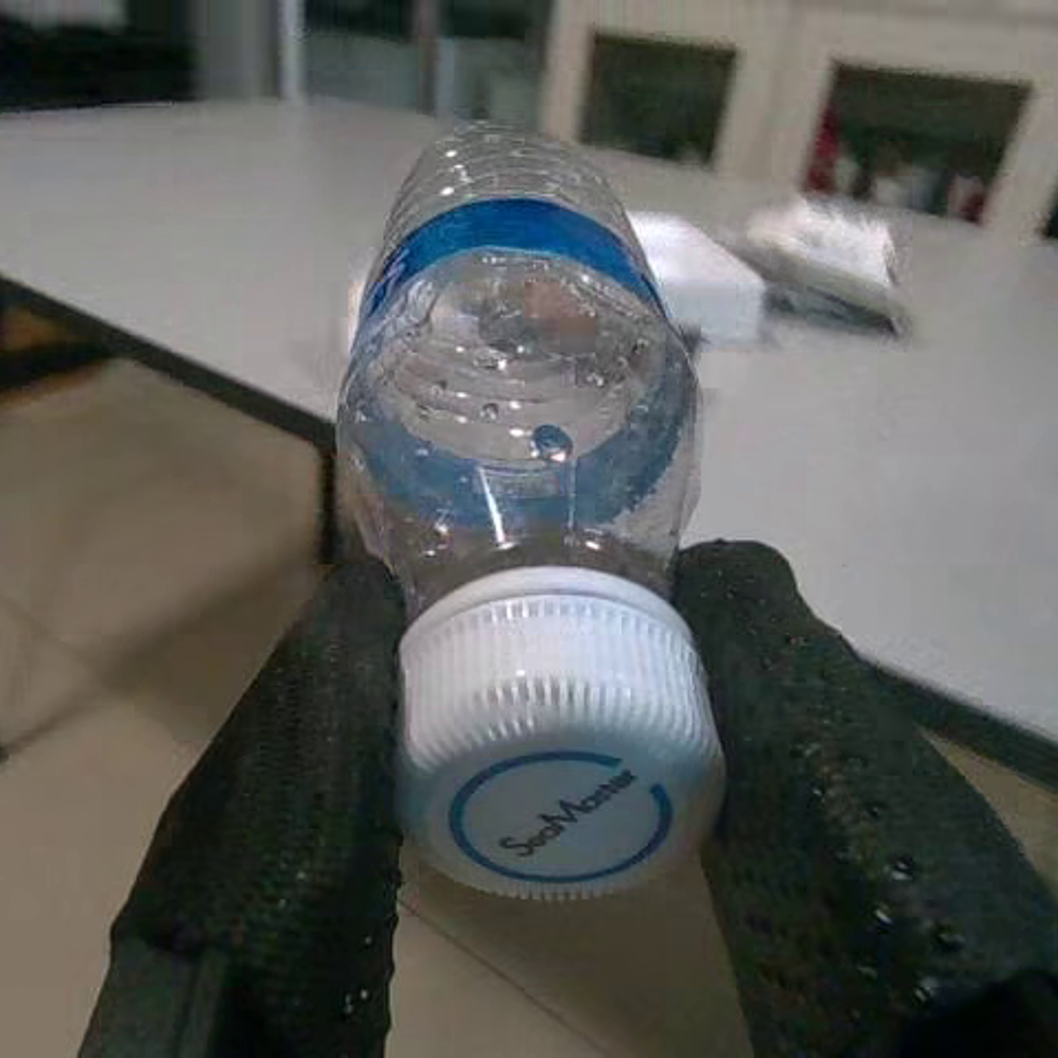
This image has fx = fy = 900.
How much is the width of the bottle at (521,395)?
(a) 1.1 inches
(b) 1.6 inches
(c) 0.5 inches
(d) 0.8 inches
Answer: b
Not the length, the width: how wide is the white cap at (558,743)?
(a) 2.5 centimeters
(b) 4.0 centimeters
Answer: a
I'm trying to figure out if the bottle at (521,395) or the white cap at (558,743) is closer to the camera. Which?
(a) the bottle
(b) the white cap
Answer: b
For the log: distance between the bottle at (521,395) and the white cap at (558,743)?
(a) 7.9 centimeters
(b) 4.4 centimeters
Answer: b
